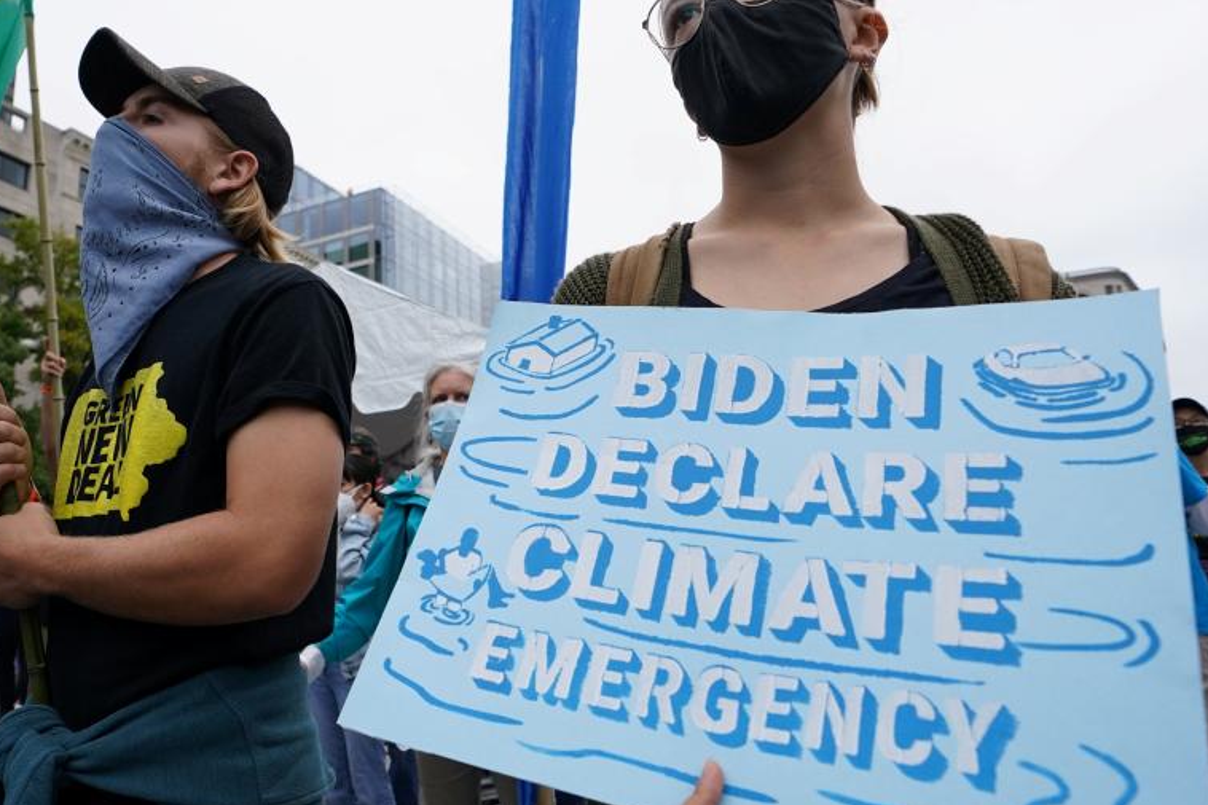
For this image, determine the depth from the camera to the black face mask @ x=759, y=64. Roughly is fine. 79 cm.
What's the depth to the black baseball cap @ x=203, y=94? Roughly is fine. 106 cm.
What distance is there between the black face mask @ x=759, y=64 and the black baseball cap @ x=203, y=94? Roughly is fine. 56 cm.
